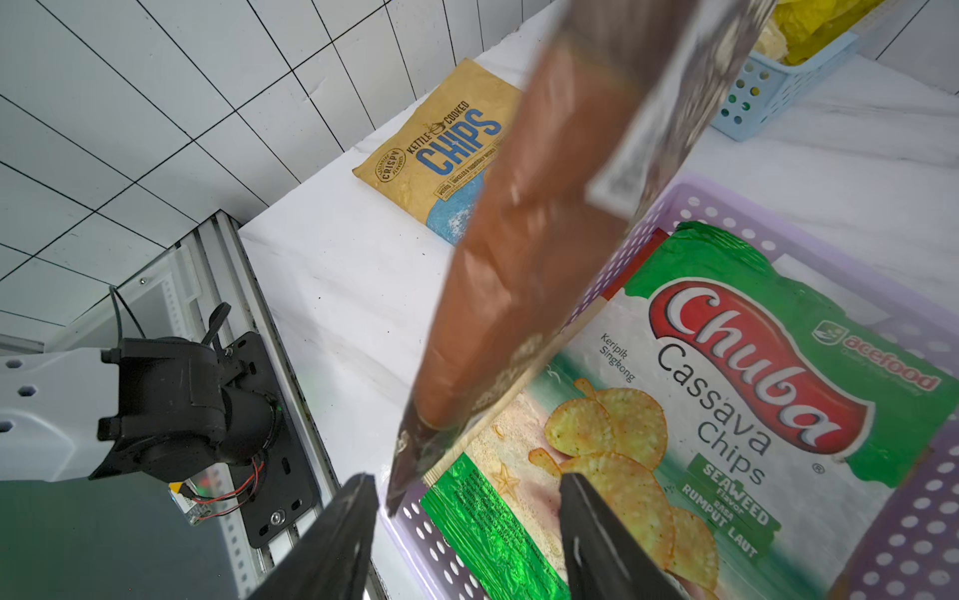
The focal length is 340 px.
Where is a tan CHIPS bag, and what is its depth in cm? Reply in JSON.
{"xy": [431, 163], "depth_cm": 40.1}
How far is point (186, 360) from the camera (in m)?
0.249
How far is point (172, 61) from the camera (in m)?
0.349
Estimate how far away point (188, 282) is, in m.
0.444
